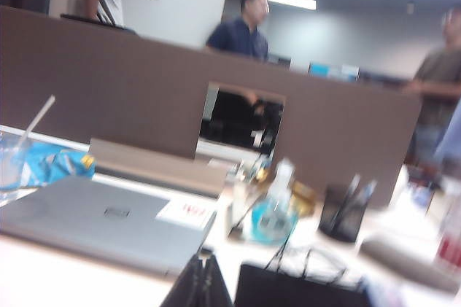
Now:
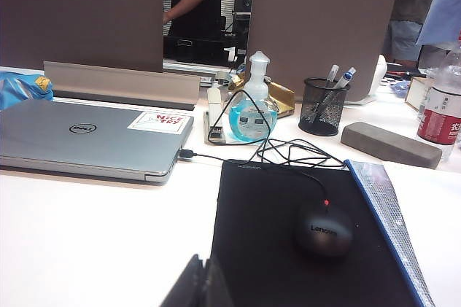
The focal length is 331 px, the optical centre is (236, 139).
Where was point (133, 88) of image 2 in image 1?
[165, 172]
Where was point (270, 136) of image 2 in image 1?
[290, 239]
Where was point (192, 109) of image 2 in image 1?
[216, 197]
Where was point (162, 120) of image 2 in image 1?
[188, 210]
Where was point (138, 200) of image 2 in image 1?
[157, 296]
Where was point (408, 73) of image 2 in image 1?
[430, 182]
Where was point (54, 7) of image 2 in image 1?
[110, 94]
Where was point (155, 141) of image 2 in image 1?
[180, 234]
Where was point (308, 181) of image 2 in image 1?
[324, 297]
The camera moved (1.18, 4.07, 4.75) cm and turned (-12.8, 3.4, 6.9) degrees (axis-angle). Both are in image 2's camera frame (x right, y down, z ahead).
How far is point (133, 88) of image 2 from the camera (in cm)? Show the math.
In image 1: (165, 172)
Lens distortion: small
Corrected for the turn = (165, 172) rotated by (12.8, -3.4, -6.9) degrees = (144, 107)
Disparity in y = 107 - 88 = 19 px
Pixels from centre = 107 - 139 = -32 px
Depth = (focal length * move down - pixels from centre * move ahead) / disparity = (331 * 4.07 - (-32) * 4.75) / 19 = (1347.17 - (-152)) / 19 = 1499.17 / 19 = 78.9 cm
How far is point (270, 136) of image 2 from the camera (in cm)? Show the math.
In image 1: (290, 239)
Lens distortion: small
Corrected for the turn = (290, 239) rotated by (12.8, -3.4, -6.9) degrees = (275, 156)
Disparity in y = 156 - 136 = 20 px
Pixels from centre = 156 - 139 = 17 px
Depth = (focal length * move down - pixels from centre * move ahead) / disparity = (331 * 4.07 - 17 * 4.75) / 20 = (1347.17 - 80.75) / 20 = 1266.42 / 20 = 63.3 cm
